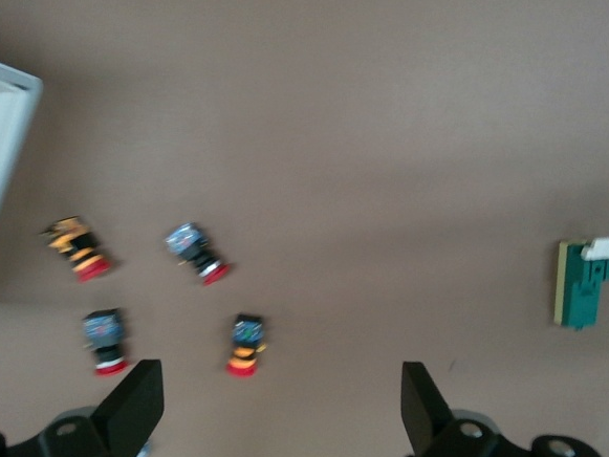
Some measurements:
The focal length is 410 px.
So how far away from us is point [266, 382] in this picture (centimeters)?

Approximately 56.0 centimeters

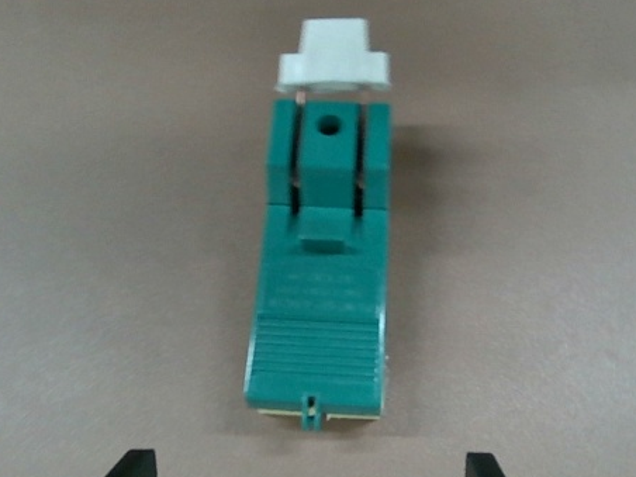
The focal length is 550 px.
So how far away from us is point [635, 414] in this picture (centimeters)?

Approximately 18.2 centimeters

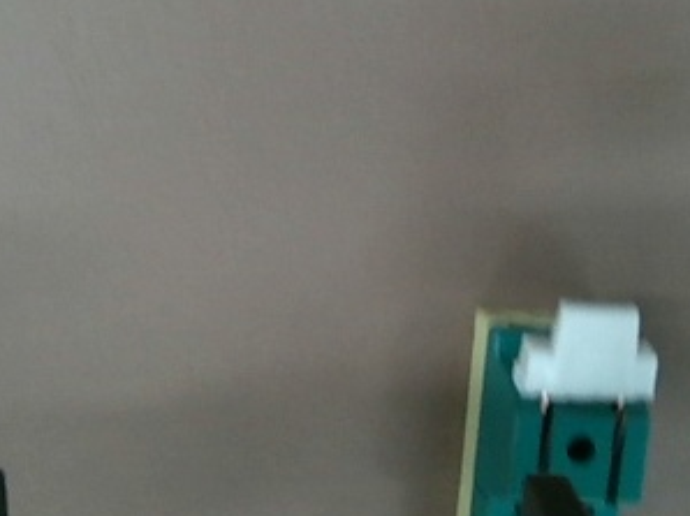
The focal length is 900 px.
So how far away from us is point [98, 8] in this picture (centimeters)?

Approximately 27.4 centimeters

